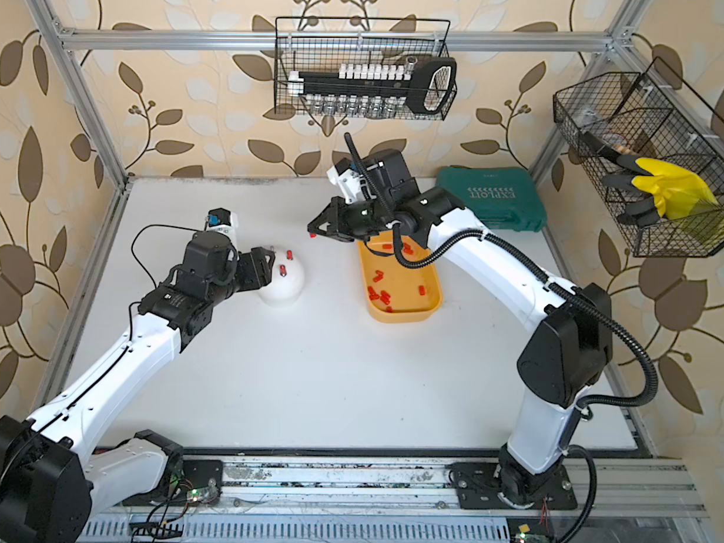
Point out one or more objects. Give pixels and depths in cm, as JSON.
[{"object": "socket set rail black", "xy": [426, 86], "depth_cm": 85.5}, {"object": "green plastic tool case", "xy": [502, 197], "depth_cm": 111.9}, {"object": "aluminium base rail", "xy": [257, 500], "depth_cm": 73.6}]
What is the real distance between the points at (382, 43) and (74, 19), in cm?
65.9
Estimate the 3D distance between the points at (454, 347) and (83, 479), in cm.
71.0
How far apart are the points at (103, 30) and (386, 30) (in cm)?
61.2
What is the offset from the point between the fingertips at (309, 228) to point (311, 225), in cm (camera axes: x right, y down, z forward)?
0.4, -0.5, -1.3
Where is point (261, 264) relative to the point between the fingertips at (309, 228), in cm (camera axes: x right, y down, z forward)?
-8.3, 6.1, -8.3
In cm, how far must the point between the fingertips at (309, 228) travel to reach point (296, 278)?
15.2
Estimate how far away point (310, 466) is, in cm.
78.0
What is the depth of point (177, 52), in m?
0.98
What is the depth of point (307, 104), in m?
0.88
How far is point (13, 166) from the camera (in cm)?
83.5
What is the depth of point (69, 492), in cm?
40.1
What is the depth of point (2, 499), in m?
0.42
